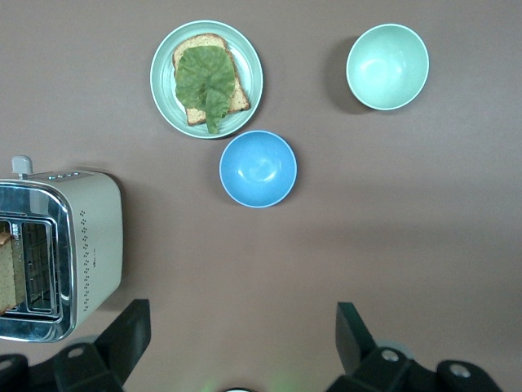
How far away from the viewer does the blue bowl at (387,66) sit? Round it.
0.56 metres

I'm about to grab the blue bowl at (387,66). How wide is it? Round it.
0.13 metres

